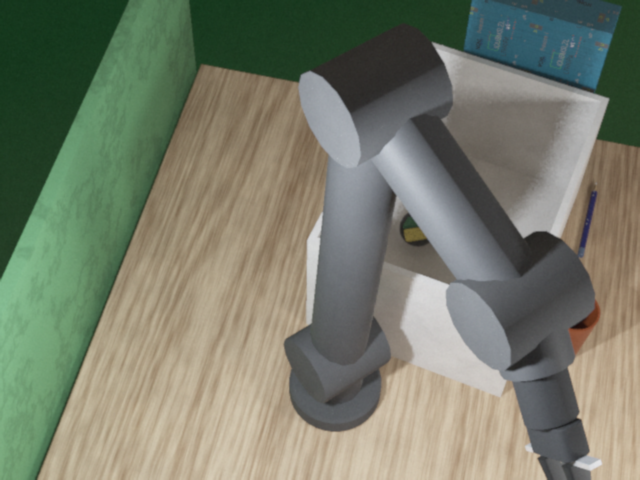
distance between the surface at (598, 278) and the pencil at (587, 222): 0.10 m
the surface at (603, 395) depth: 1.68 m
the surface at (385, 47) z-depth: 1.07 m
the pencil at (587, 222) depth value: 1.84 m
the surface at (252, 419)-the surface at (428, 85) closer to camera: the surface at (428, 85)
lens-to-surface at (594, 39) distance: 1.65 m
